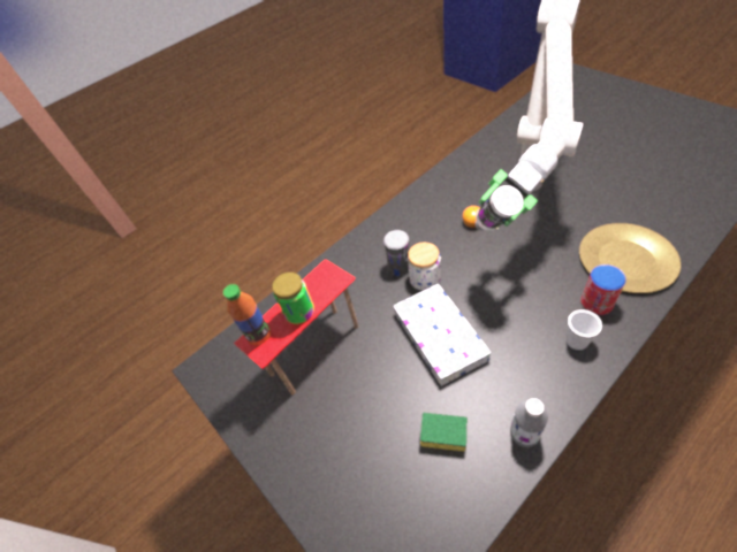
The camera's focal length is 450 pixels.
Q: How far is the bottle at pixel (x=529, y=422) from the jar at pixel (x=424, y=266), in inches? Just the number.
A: 17.5
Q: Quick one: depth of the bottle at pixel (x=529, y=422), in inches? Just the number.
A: 33.7
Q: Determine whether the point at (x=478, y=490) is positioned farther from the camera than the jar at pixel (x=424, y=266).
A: No.
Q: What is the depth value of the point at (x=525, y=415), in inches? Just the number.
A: 33.8
